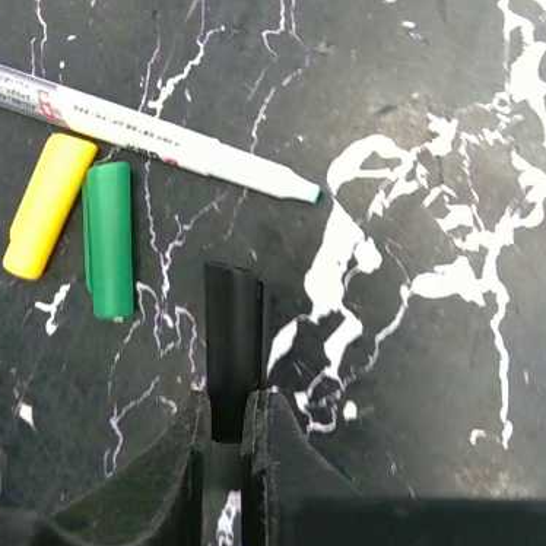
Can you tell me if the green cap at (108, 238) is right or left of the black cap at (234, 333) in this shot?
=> left
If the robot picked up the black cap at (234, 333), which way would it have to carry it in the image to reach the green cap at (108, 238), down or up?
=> up
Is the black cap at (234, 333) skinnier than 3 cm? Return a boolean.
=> true
